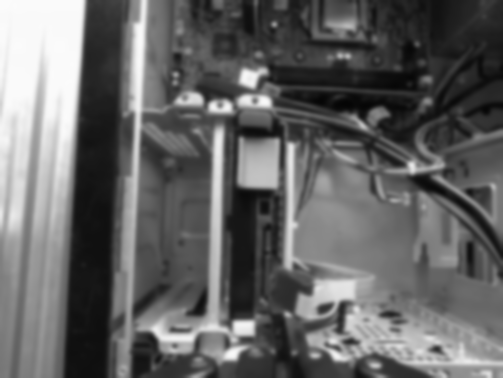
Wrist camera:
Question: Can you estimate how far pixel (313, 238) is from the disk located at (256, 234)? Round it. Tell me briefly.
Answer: Straight-line distance, the disk located at (256, 234) to pixel (313, 238): 6 inches.

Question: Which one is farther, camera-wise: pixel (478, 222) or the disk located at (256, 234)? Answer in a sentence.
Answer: Checking pixel (478, 222) against the disk located at (256, 234), the farther from the camera turns out to be pixel (478, 222).

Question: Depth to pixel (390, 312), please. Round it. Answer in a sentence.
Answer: In this image, the depth of pixel (390, 312) is roughly 11 inches.

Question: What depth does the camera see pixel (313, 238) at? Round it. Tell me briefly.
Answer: Pixel (313, 238) lies at roughly 13 inches from the camera.

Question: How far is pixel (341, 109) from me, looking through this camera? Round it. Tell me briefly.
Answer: The camera is separated from pixel (341, 109) by 12 inches.

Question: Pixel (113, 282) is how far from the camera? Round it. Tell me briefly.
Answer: The z-distance from the camera to pixel (113, 282) is 6 inches.

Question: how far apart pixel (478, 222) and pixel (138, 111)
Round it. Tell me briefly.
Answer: Pixel (478, 222) and pixel (138, 111) sit about 8 inches from each other.

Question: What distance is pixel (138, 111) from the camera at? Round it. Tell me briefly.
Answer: In camera coordinates, pixel (138, 111) has a depth of 6 inches.

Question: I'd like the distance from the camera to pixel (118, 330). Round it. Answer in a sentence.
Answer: Relative to the camera, pixel (118, 330) sits at a depth of 6 inches.

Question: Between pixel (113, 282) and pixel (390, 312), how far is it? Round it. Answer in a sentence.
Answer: A straight line from pixel (390, 312) to pixel (113, 282) would be 9 inches long.

